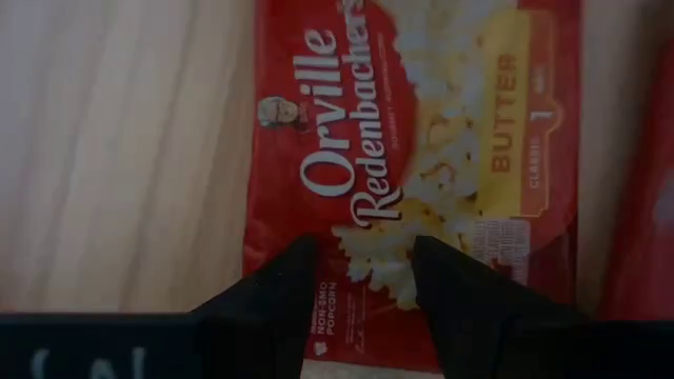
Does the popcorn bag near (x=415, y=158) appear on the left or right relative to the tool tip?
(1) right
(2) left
1
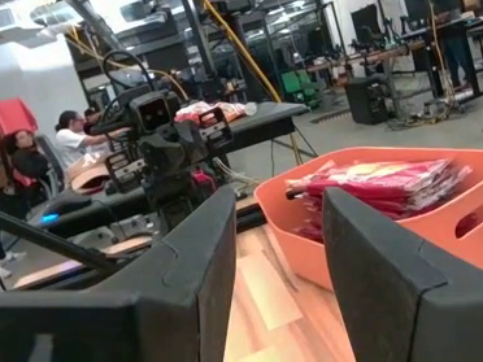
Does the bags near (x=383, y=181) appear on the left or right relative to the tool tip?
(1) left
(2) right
2
